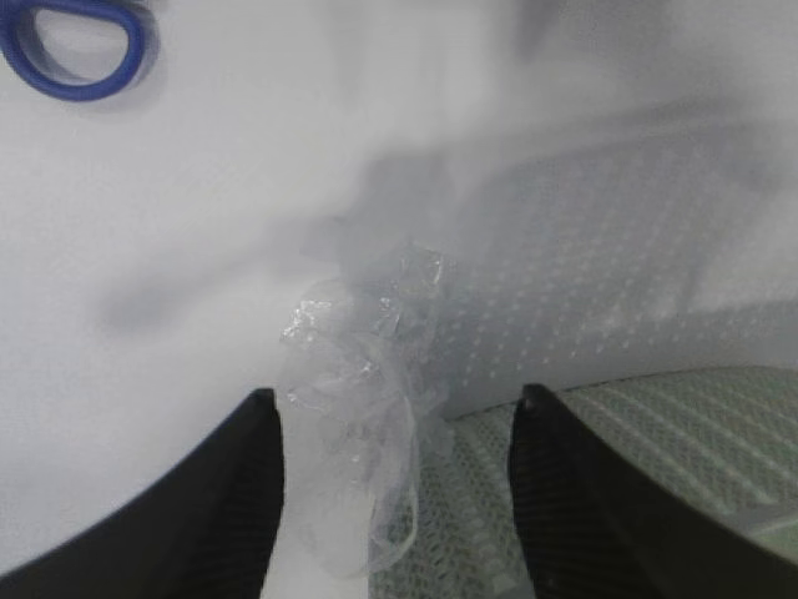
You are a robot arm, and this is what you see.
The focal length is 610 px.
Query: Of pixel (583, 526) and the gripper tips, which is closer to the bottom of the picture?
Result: Pixel (583, 526).
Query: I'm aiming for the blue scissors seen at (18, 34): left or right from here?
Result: left
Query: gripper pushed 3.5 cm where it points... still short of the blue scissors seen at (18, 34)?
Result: Yes.
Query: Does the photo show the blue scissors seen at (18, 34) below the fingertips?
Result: No.
